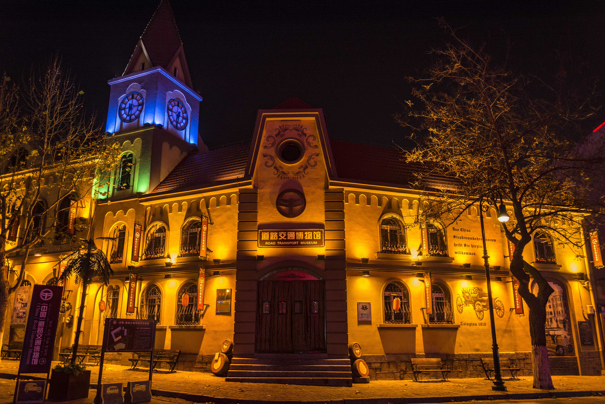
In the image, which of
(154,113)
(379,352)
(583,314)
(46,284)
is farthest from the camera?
(154,113)

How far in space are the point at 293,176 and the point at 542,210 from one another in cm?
1220

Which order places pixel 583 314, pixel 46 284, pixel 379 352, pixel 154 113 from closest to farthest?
pixel 46 284
pixel 379 352
pixel 583 314
pixel 154 113

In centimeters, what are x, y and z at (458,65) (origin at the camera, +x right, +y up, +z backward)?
(545, 479, -1524)

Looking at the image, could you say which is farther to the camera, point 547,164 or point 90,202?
point 90,202

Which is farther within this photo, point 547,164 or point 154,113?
point 154,113

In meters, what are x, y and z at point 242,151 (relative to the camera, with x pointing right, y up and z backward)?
(-3.09, 2.60, -22.33)

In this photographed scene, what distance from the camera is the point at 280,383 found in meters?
15.5

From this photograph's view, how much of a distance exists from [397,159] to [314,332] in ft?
33.4

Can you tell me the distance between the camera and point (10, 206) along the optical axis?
61.1 ft

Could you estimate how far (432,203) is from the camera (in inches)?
790

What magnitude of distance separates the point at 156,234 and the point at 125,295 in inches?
125

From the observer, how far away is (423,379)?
1722 centimetres

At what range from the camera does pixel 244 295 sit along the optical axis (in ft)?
57.7

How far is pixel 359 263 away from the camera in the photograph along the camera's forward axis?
1834 cm

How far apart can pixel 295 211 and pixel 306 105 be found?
492 centimetres

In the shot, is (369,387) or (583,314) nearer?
(369,387)

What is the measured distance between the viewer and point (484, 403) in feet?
41.2

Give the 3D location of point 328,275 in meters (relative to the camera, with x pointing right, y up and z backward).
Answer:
(1.04, -2.97, -17.64)

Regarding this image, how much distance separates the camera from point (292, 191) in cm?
1884

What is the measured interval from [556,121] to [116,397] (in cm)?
1605

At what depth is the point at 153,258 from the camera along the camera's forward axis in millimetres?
20516

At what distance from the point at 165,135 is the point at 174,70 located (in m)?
5.12
